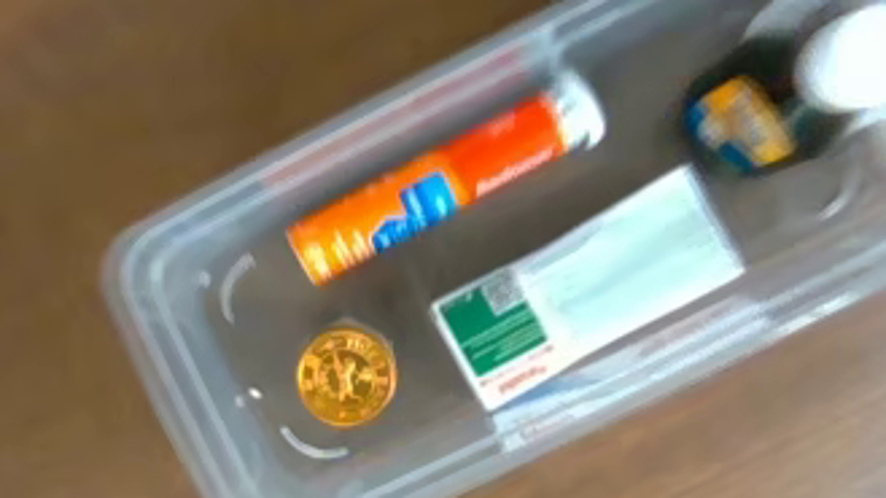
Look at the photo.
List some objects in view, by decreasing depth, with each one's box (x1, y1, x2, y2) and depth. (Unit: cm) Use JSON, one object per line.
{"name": "orange tube", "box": [285, 73, 606, 285], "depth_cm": 37.3}
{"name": "white green box", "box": [431, 167, 743, 409], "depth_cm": 36.8}
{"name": "gold coin", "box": [296, 328, 396, 428], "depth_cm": 35.8}
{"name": "small dark bottle", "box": [681, 38, 851, 175], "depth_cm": 34.1}

